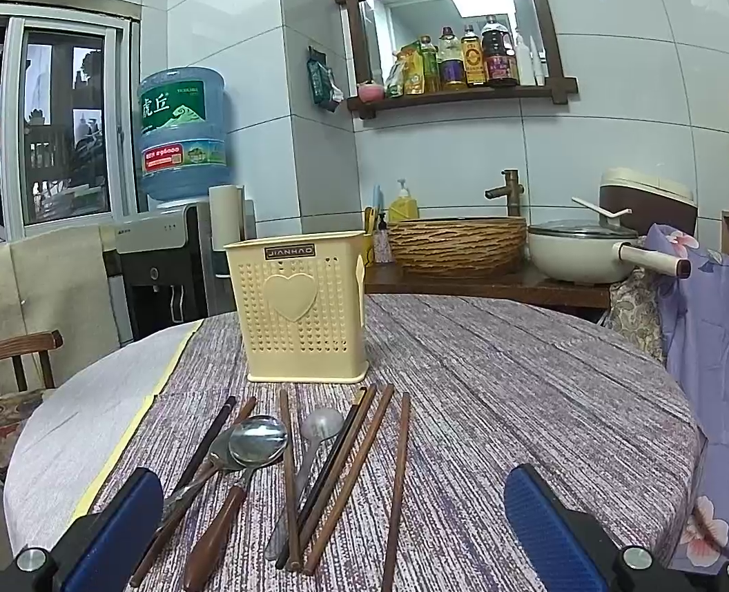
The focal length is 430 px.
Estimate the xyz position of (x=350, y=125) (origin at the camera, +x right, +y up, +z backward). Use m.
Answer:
(-0.042, 0.609, -1.431)

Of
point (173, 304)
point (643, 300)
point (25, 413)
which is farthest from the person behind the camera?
point (173, 304)

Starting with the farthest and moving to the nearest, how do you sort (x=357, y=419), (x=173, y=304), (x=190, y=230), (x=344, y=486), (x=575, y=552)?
(x=173, y=304), (x=190, y=230), (x=357, y=419), (x=344, y=486), (x=575, y=552)

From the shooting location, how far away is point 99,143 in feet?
3.63

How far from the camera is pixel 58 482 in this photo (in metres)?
0.25

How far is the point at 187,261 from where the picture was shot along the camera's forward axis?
3.261 feet

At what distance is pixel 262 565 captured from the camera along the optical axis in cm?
19.0

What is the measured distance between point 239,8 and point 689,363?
4.946 ft

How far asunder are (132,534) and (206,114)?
117.5 cm

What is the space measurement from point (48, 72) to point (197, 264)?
826 mm

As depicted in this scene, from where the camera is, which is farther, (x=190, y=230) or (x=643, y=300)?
(x=190, y=230)

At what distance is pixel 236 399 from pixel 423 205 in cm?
114.1

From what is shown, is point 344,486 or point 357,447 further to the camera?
point 357,447

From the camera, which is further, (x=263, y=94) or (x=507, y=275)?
(x=263, y=94)

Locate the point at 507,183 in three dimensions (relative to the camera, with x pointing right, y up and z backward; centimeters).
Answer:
(43.5, 34.7, -121.1)

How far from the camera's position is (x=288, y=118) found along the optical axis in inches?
43.74

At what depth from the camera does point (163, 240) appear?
1003mm

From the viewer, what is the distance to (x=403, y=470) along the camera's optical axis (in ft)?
0.91

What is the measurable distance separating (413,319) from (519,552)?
0.50 m

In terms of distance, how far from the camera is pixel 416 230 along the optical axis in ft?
3.34

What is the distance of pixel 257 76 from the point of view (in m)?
1.12

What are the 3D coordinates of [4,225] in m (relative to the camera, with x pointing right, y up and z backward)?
(-0.934, 0.223, -0.811)

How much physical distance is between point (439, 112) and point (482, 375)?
3.763ft
